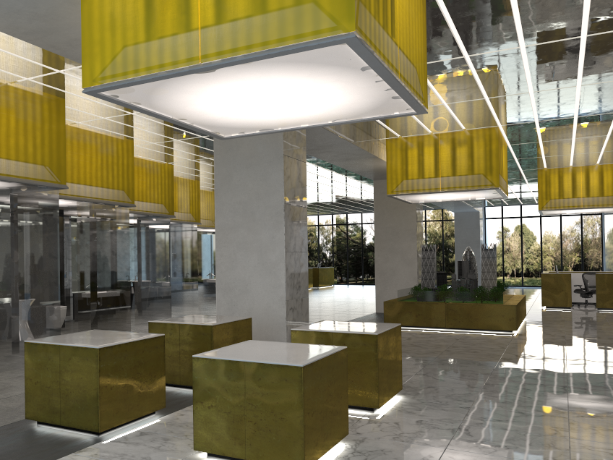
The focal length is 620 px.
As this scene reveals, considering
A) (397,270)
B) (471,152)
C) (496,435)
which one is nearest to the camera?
(496,435)

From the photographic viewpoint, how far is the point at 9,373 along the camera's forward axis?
11106 mm

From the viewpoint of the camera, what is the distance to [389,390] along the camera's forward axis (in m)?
9.67

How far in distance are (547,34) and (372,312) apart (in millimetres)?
16009

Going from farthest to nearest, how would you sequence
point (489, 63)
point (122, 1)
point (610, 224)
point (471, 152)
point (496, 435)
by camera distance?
point (610, 224) → point (471, 152) → point (489, 63) → point (496, 435) → point (122, 1)

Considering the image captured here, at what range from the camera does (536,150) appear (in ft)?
79.4

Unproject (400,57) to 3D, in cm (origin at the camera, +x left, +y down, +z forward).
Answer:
(-100, -190, 735)

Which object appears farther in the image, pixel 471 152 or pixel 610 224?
pixel 610 224

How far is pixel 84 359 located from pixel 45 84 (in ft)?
23.8

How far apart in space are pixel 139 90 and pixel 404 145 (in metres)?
14.2

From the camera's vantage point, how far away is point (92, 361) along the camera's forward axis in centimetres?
721

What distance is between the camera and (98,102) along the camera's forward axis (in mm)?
13821

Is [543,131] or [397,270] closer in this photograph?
[543,131]

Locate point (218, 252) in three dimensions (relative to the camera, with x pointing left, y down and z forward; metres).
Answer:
(1.90, 0.48, 13.44)

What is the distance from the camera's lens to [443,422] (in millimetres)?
8899

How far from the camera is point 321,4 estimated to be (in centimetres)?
574

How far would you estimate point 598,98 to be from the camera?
1658 centimetres

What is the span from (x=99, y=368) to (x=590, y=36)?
9871 mm

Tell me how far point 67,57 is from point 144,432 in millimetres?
5682

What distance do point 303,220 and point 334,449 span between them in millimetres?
7238

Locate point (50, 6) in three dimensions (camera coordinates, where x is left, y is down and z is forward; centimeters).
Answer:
(309, -277, 718)

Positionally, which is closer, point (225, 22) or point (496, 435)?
point (225, 22)

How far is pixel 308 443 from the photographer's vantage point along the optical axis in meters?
6.37
